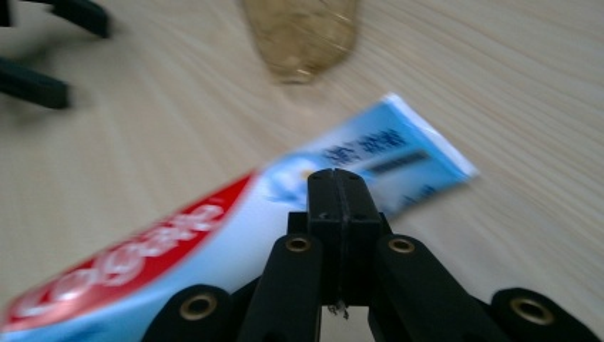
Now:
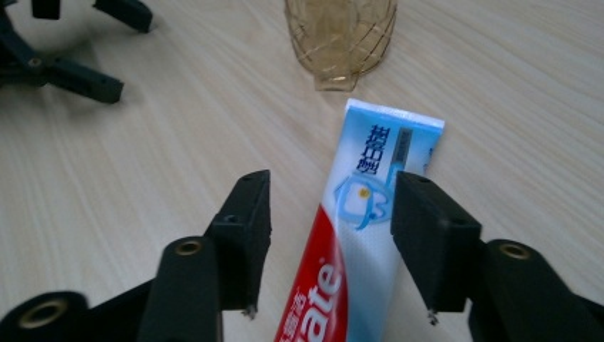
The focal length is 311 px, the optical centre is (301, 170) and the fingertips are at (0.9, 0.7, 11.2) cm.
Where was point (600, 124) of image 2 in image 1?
[597, 109]
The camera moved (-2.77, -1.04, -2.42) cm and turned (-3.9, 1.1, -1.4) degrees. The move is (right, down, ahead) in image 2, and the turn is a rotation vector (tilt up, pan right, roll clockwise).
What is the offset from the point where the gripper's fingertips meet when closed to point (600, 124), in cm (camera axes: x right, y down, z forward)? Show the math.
Match in image 1: (597, 109)
Lens distortion: small
Without the rotation = (597, 109) rotated by (3.9, -1.1, 1.4) degrees = (592, 95)
Parallax in y = 95 - 124 = -29 px
Pixels from centre = 95 - 170 = -75 px
Depth = (focal length × move down - pixels from centre × move ahead) / parallax = (311 × (-1.04) - (-75) × (-2.42)) / (-29) = (-323.44 - 181.5) / (-29) = -504.94 / (-29) = 17.4 cm
Right of the camera ≈ 16.9 cm
Down from the camera ≈ -2.6 cm
Offset = (right, down, depth) - fingertips = (16.9, -2.6, 17.4) - (0.9, 0.7, 11.2) = (16.0, -3.3, 6.2) cm
Is that point where the fingertips would close? no
